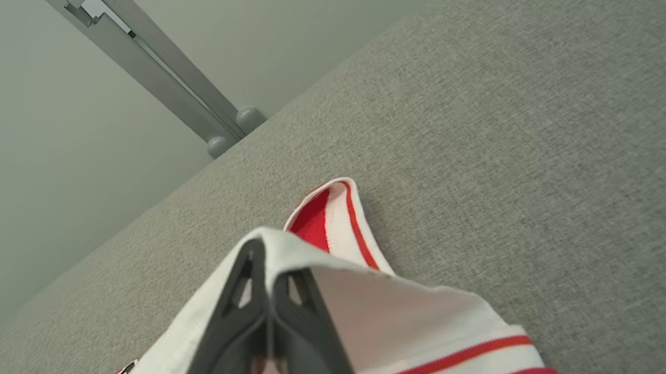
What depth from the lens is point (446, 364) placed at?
0.487ft

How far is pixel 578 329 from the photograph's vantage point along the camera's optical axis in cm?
15.0

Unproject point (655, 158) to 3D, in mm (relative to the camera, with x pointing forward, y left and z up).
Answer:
(172, -111, 10)

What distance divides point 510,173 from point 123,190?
577 mm

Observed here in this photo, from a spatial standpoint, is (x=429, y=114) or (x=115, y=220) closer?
(x=429, y=114)

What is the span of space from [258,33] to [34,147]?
343 mm

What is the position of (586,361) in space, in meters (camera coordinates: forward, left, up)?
(0.144, -0.076, -0.054)

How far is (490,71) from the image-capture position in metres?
0.237

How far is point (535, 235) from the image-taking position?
175mm

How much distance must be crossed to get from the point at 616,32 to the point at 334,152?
137 millimetres

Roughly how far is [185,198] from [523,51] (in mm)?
234

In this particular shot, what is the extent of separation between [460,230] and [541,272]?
34mm

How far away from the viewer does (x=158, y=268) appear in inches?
11.21

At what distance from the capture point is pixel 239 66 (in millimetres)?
565

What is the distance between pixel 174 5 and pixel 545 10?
40.6 cm

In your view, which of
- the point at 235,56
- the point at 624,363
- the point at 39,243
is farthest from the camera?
the point at 39,243

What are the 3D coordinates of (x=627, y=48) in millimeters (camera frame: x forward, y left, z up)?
(206, -121, 57)

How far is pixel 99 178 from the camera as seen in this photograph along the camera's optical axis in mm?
601

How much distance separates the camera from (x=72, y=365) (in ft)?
0.883

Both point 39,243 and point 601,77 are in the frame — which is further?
point 39,243

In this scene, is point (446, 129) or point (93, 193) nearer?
point (446, 129)

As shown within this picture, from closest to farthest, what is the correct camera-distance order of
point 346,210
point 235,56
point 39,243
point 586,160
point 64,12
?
point 586,160 → point 346,210 → point 64,12 → point 235,56 → point 39,243

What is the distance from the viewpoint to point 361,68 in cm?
30.4
